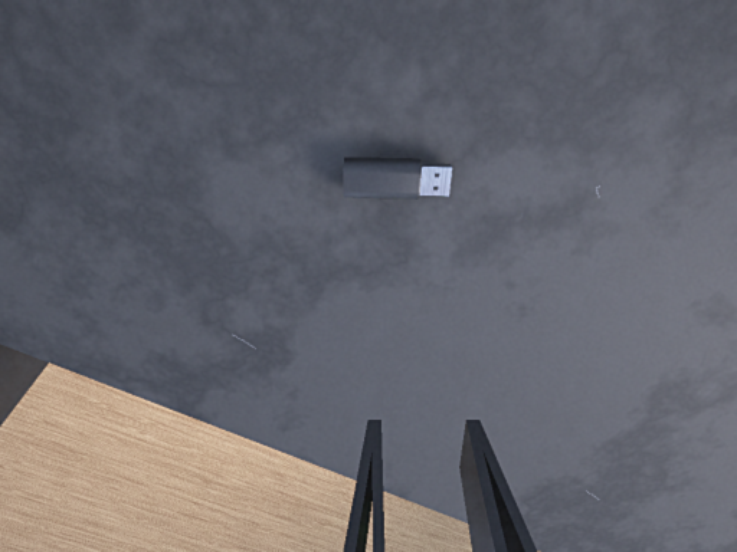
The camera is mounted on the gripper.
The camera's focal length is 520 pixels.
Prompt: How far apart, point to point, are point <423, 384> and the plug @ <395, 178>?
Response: About 11.8 centimeters.

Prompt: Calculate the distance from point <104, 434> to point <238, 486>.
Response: About 41.1 centimeters.

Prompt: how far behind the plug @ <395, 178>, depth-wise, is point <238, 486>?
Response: About 136.8 centimeters.

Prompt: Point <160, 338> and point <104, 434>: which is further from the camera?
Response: Point <104, 434>.

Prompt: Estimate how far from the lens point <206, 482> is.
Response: About 155.5 centimeters.

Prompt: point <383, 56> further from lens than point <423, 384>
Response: No.

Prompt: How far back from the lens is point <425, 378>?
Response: About 26.7 centimeters.

